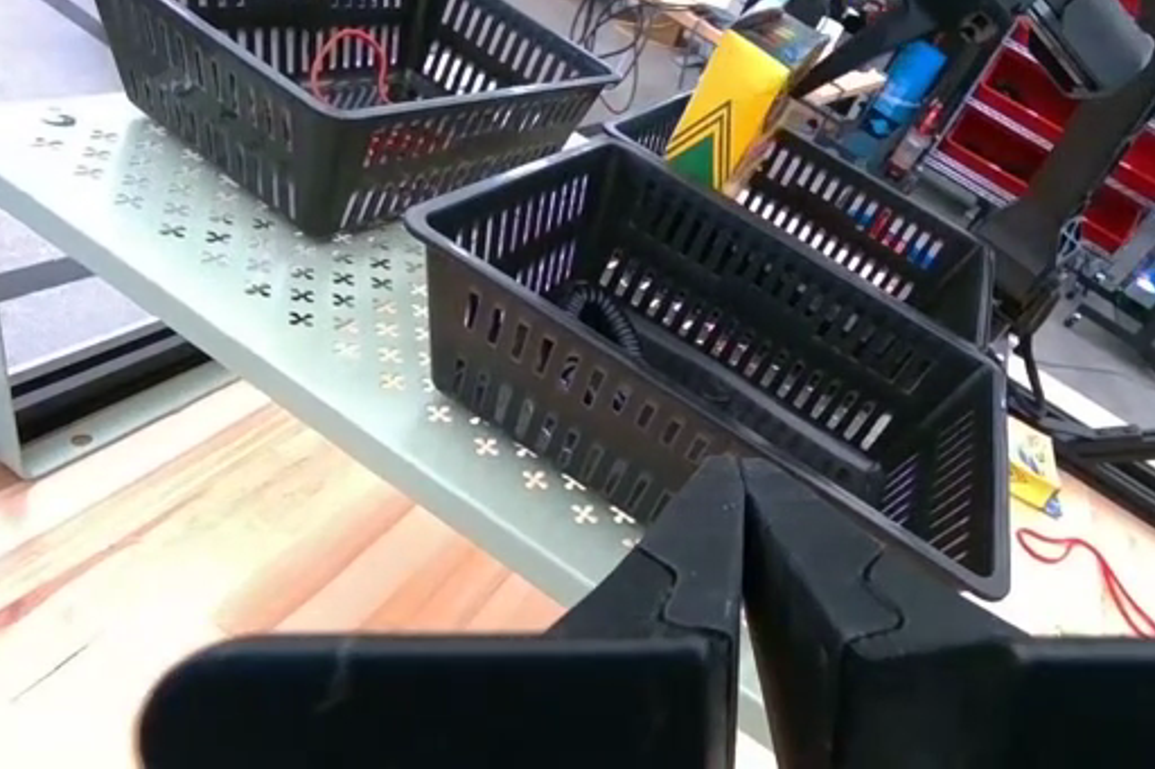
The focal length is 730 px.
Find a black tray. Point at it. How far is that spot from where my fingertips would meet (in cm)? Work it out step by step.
Where the fingertips would meet: pixel (741, 497), depth ~ 11.0 cm
Black tray: pixel (790, 370), depth ~ 26.2 cm
Ahead = object depth - fingertip depth = 26.2 - 11.0 = 15.2 cm
Right of the fingertips ~ 3.2 cm
Down from the fingertips ~ -1.9 cm
Distance = sqrt(ahead**2 + right**2 + down**2) = sqrt(15.2**2 + 3.2**2 + (-1.9)**2) = 15.6 cm
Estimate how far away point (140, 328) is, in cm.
34.1
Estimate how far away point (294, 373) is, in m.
0.188
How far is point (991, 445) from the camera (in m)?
0.201
